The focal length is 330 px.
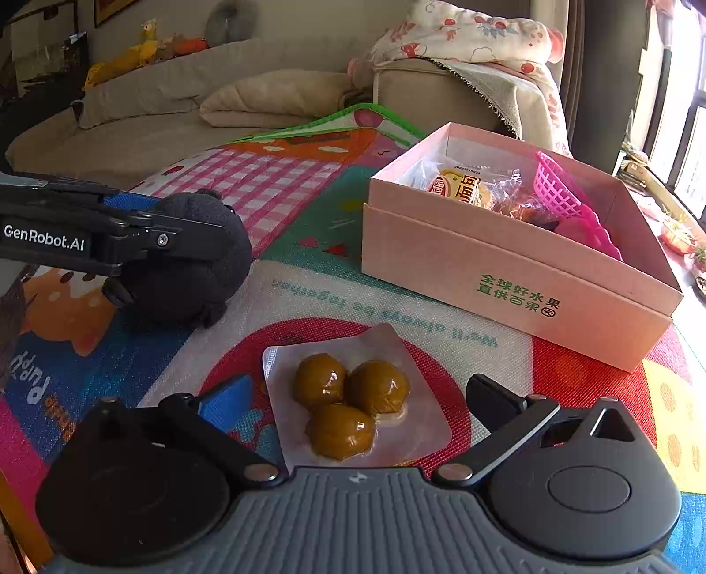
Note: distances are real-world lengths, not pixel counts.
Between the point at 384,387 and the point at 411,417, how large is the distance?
0.019 metres

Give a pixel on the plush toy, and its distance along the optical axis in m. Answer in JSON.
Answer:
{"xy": [187, 265], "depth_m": 0.143}

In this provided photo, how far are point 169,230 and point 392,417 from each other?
129 millimetres

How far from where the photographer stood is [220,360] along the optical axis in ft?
0.542

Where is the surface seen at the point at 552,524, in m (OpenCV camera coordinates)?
(0.032, 0.037, 0.037)

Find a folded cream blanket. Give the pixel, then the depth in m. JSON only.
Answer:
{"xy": [273, 101], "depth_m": 0.648}

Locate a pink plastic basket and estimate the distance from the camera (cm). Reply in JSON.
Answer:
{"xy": [556, 185], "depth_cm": 22.4}

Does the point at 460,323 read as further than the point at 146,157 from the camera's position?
No

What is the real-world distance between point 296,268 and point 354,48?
1014 mm

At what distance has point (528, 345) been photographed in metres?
0.177

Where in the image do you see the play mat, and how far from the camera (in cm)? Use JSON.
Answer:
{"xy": [309, 288], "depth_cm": 20.8}

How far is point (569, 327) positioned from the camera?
16.5cm

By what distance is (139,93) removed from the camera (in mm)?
1179

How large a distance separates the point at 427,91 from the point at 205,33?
4.704 ft

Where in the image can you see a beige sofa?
[177, 114]

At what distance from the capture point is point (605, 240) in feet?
0.598

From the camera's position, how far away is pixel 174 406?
0.079 metres

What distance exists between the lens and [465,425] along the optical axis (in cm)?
14.2

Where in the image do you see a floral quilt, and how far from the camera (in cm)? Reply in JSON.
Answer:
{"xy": [463, 34], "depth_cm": 37.2}

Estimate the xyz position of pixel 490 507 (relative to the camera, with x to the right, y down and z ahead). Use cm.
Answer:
(2.3, 3.6, 4.5)

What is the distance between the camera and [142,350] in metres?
0.166

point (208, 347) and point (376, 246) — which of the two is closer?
point (208, 347)

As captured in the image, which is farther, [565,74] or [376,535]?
[565,74]
